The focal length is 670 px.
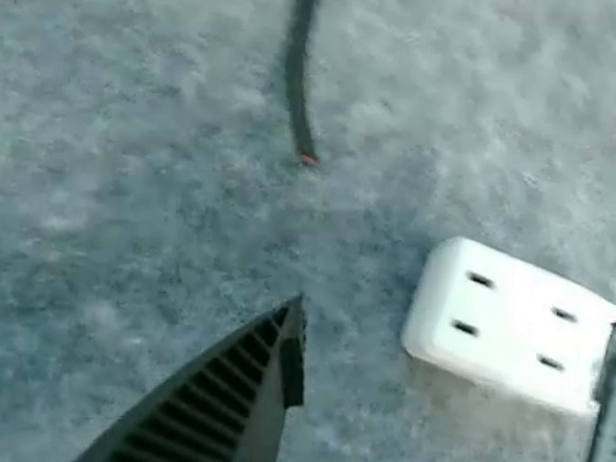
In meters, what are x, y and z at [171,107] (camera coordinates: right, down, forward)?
(-0.054, -0.049, 0.268)

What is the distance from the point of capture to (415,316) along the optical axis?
194 mm

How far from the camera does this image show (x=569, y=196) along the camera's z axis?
19.3 centimetres

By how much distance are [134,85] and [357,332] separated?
5.49 inches

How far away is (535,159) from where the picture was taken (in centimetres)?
20.2

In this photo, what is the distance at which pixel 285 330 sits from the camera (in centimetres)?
12.6

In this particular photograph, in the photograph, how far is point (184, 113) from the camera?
267 millimetres

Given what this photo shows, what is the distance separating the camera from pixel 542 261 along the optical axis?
188 millimetres

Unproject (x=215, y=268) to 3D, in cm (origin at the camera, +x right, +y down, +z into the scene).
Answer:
(-3.2, 1.3, 23.6)

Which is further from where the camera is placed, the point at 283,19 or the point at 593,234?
the point at 283,19

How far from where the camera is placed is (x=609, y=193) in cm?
19.0

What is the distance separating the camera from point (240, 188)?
0.807ft

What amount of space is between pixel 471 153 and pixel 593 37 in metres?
0.055

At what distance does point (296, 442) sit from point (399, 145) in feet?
0.331

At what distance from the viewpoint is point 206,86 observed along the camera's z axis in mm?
268

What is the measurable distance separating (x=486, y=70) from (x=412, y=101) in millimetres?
27

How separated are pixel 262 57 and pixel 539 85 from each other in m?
0.110

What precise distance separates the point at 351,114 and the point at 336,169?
2.3 centimetres

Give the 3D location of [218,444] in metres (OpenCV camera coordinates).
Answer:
(-0.013, 0.031, 0.098)

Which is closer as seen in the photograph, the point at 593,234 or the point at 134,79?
the point at 593,234
